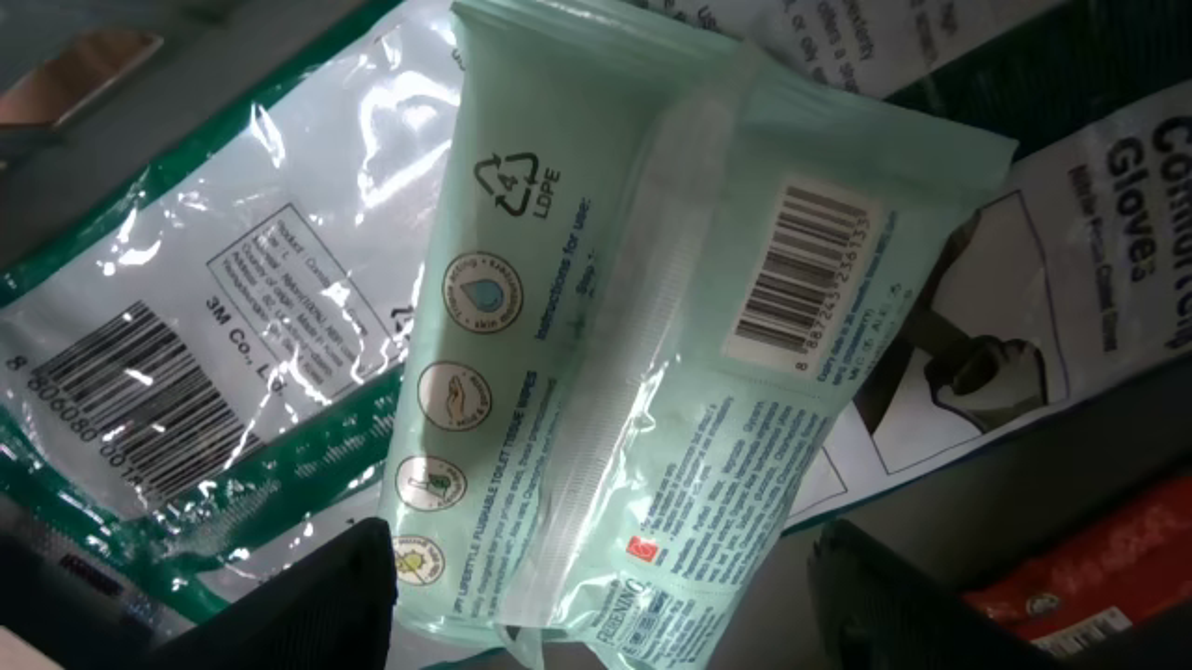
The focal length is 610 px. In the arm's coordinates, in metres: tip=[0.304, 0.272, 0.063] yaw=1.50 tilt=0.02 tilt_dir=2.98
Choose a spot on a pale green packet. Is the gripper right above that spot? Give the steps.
Pale green packet: pixel (701, 207)
Where the gripper would land: (595, 486)
Offset right in the picture ~ 0.015 m
Offset up in the picture ~ 0.050 m
Picture right, in the arm's axes = (cos(yaw), sin(yaw)) = (cos(1.50), sin(1.50)) = (0.071, 0.997)
Picture up, in the arm's axes = (-sin(yaw), cos(yaw)) = (-0.997, 0.071)
Move = offset right * picture right + offset up * picture up = 0.015 * (0.071, 0.997) + 0.050 * (-0.997, 0.071) = (-0.049, 0.019) m
Target = tip + move = (0.304, 0.272) + (-0.049, 0.019) = (0.255, 0.291) m
Length of the move = sqrt((-0.049)**2 + 0.019**2) = 0.053 m
Lined up (within 0.02 m)? 0.053 >= 0.02, so no
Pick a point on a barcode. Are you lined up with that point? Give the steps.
Barcode: pixel (125, 388)
Where the gripper would land: (595, 486)
Offset right in the picture ~ -0.098 m
Offset up in the picture ~ 0.008 m
Picture right, in the arm's axes = (cos(yaw), sin(yaw)) = (cos(1.50), sin(1.50)) = (0.071, 0.997)
Picture up, in the arm's axes = (-sin(yaw), cos(yaw)) = (-0.997, 0.071)
Move = offset right * picture right + offset up * picture up = -0.098 * (0.071, 0.997) + 0.008 * (-0.997, 0.071) = (-0.015, -0.097) m
Target = tip + move = (0.304, 0.272) + (-0.015, -0.097) = (0.289, 0.175) m
Length of the move = sqrt((-0.015)**2 + (-0.097)**2) = 0.098 m
Lined up (within 0.02 m)? 0.098 >= 0.02, so no
